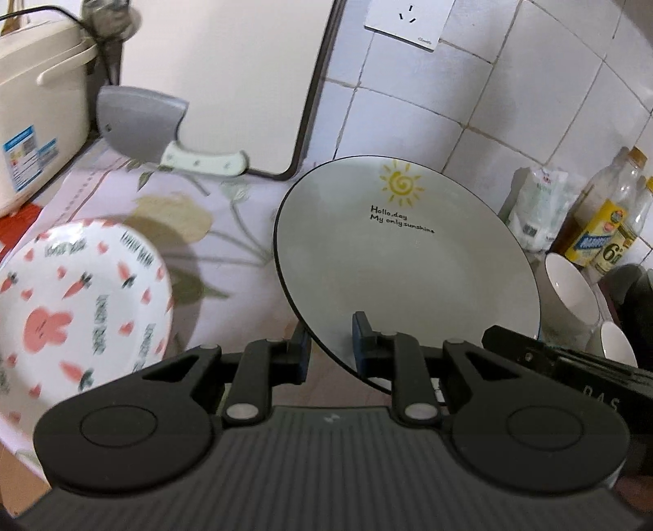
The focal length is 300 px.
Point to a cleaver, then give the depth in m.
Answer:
(143, 127), 0.321 m

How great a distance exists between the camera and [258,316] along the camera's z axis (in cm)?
24.6

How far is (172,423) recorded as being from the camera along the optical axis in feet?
0.170

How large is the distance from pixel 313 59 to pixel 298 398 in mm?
324

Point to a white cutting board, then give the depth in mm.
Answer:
(229,82), 300 mm

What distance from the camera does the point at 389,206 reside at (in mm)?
230

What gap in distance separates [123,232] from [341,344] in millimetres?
215

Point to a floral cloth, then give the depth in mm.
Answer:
(229,245), 287 mm

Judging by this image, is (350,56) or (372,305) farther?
(350,56)

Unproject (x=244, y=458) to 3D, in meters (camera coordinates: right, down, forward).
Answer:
(-0.016, 0.038, 0.046)

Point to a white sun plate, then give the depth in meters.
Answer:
(408, 262), 0.211 meters

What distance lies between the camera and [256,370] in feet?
0.256

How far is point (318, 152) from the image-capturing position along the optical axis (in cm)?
40.9

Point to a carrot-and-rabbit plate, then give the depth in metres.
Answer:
(78,315), 0.187 metres

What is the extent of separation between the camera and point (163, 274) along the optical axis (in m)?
0.210

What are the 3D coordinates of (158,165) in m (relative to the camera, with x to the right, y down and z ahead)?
(-0.219, -0.114, 0.337)

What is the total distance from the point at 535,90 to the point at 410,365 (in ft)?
1.335

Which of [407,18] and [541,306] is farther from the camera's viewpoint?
[541,306]

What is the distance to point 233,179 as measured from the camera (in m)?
0.347

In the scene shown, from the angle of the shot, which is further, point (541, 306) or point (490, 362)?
point (541, 306)

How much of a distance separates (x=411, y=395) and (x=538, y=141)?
0.437 meters

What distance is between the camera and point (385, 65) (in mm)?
313
